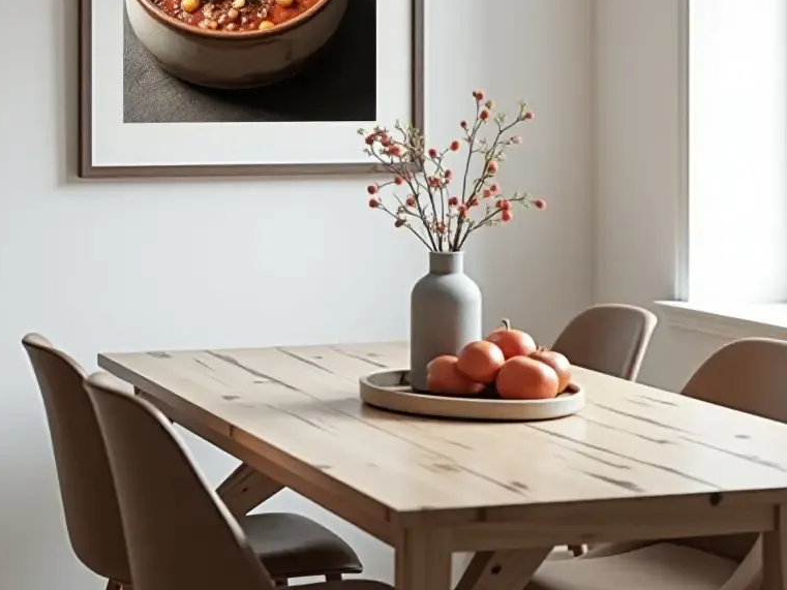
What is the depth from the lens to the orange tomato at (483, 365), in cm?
301.8
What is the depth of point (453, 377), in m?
3.06
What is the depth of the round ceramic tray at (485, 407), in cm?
297.7
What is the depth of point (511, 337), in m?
3.11
